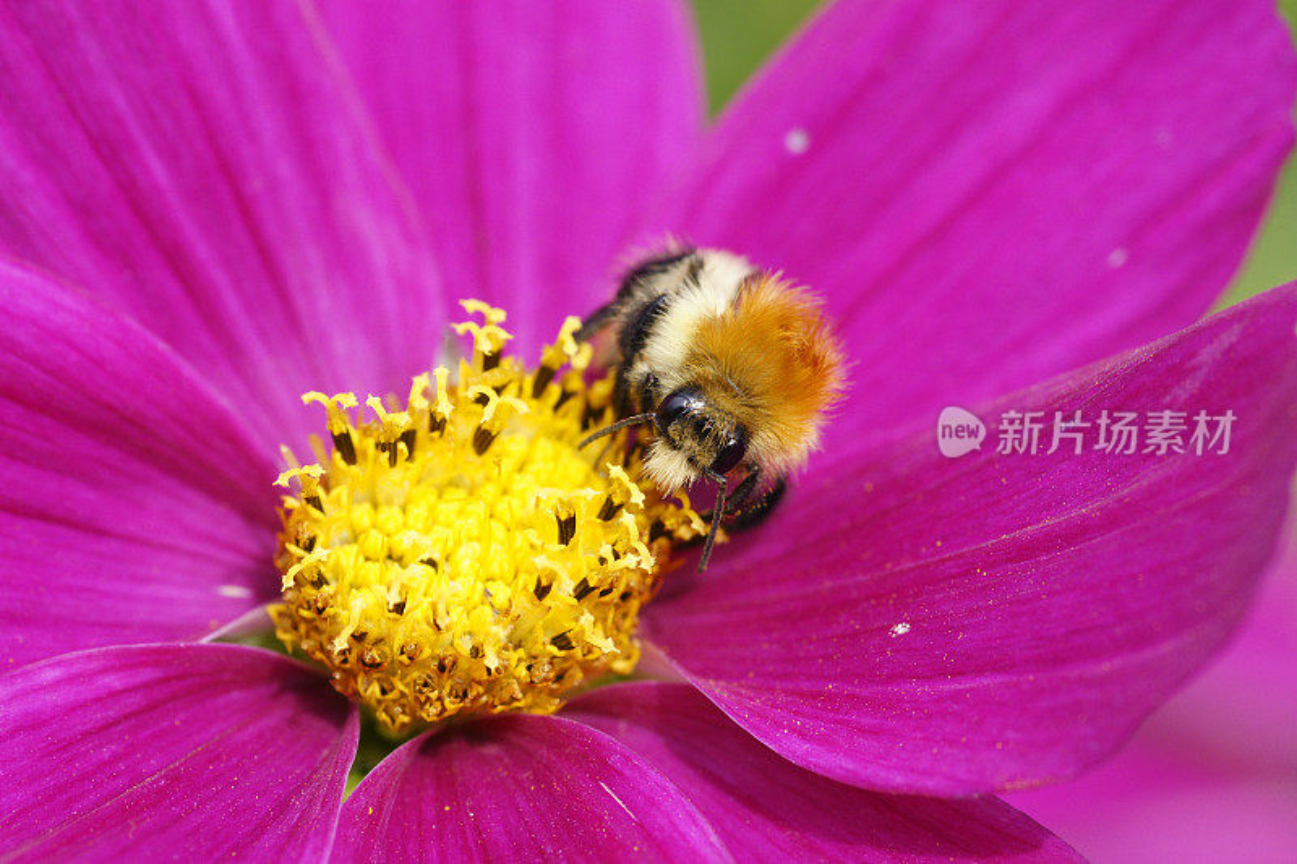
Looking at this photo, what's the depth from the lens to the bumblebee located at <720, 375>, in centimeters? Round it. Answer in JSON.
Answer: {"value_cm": 7}
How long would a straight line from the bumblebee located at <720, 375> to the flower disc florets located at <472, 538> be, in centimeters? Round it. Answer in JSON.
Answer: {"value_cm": 1}
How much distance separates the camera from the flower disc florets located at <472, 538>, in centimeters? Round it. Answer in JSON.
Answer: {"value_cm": 7}
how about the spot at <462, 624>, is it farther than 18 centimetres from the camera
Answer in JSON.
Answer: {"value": false}
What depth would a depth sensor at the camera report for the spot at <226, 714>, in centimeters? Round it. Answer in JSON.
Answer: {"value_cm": 7}
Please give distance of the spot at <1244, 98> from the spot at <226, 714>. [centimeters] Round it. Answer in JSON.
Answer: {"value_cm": 4}
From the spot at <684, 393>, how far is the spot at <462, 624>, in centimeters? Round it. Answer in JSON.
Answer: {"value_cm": 1}
